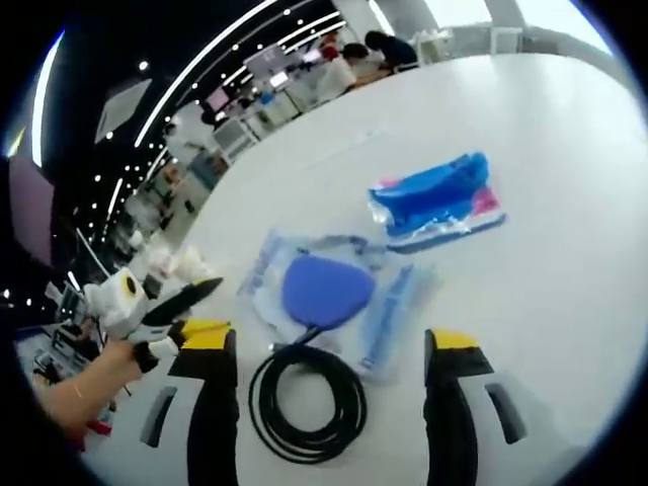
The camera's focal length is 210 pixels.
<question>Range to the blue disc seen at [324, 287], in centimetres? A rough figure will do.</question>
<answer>21 cm or so.</answer>
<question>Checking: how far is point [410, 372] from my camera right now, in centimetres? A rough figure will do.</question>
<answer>Somewhere near 13 cm.</answer>
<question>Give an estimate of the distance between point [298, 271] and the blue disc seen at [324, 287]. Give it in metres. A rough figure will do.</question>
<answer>About 0.05 m apart.</answer>
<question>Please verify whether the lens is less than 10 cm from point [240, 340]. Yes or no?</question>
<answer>no</answer>
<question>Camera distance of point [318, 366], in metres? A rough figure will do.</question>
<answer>It's 0.15 m away.</answer>
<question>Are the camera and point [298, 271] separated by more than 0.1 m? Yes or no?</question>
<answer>yes</answer>
